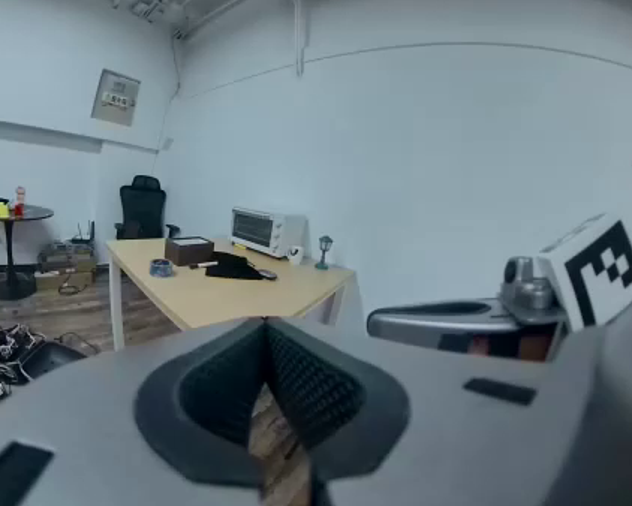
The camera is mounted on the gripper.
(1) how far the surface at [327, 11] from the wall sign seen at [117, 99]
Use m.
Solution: 2.2
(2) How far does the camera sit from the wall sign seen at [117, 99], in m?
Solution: 1.4
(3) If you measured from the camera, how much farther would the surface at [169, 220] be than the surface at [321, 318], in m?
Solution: 0.6
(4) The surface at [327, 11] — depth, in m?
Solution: 1.1
